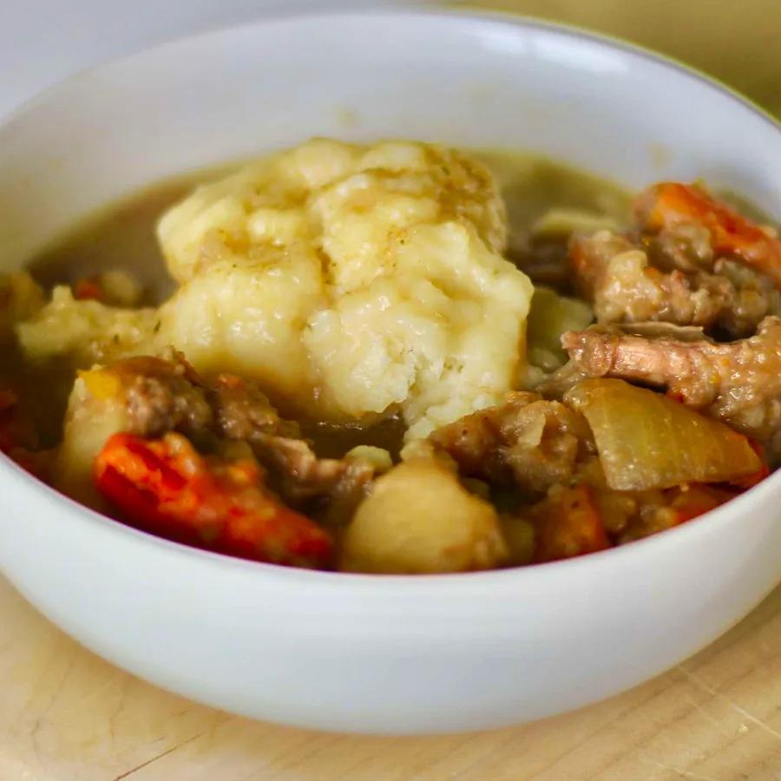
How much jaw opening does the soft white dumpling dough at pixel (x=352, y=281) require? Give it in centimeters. 6.9
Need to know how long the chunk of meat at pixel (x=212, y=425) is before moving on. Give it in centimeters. 5.3
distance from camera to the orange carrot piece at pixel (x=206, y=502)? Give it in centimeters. 25.9
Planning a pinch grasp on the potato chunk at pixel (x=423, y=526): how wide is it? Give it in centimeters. 2.4
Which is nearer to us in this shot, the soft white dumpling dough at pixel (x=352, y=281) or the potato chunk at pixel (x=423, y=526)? potato chunk
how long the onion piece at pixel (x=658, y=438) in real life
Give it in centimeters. 3.4
